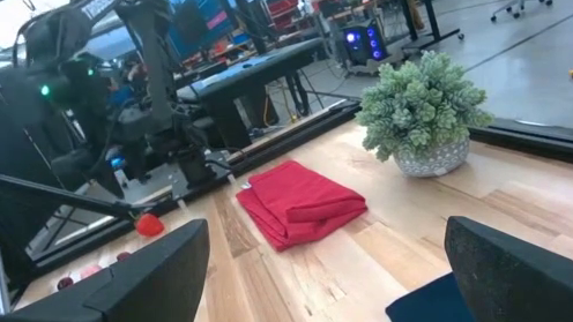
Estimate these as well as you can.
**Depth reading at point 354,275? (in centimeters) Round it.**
~37 centimeters.

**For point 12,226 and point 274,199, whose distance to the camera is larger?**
Point 12,226.

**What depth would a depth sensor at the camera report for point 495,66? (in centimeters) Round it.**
~321 centimeters.

